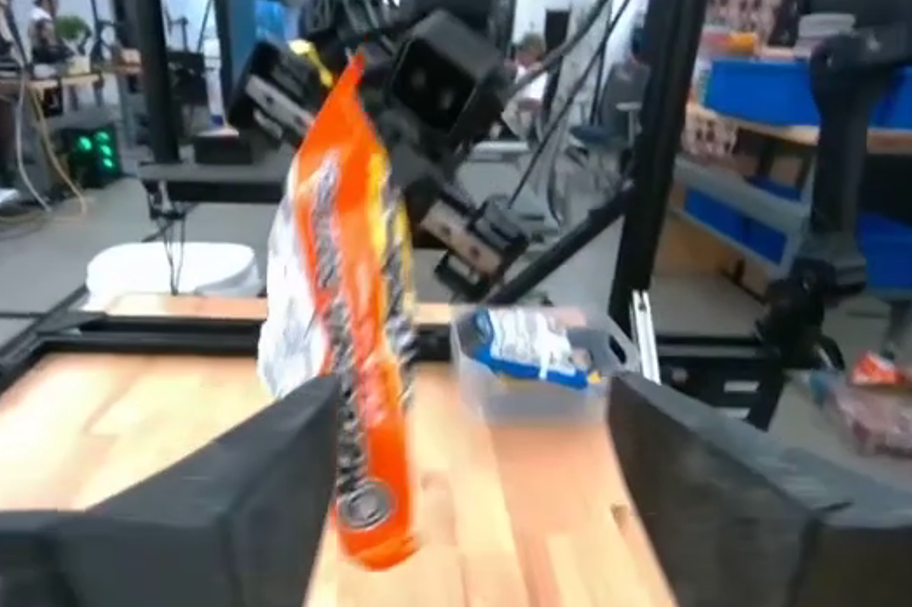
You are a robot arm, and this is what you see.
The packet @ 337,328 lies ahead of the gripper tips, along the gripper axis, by 4.3 cm.
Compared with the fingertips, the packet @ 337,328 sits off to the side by 3.4 cm left.
